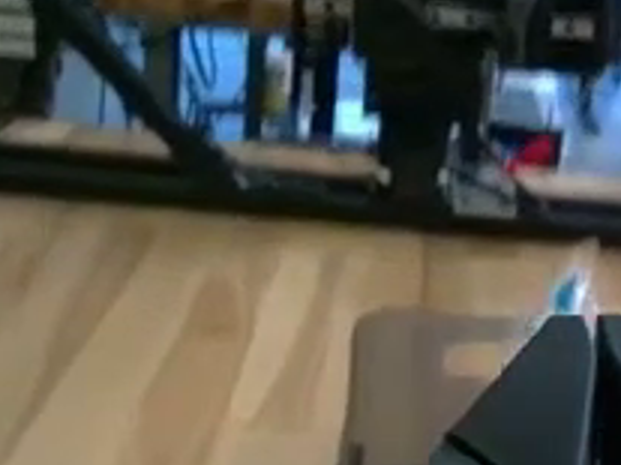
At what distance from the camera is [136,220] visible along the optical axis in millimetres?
751

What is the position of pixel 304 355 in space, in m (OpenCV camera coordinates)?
(-0.001, 0.069, 0.571)

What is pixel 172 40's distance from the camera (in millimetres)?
1777

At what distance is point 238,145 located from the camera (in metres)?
0.920

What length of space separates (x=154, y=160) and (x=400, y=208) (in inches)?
7.78

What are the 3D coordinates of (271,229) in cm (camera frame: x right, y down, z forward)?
(-2.5, -0.3, 74.6)

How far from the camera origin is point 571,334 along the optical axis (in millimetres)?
97

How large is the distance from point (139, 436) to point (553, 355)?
0.424m

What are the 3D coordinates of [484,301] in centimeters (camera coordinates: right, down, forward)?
(11.6, 4.6, 64.8)

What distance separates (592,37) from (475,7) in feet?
0.236

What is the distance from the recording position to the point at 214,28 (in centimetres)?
174.1

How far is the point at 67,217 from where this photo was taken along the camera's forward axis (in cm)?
75.0

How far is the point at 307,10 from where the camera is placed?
0.563 meters

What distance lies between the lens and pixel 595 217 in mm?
767

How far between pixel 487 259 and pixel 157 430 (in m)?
0.305

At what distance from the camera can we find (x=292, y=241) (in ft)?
2.391
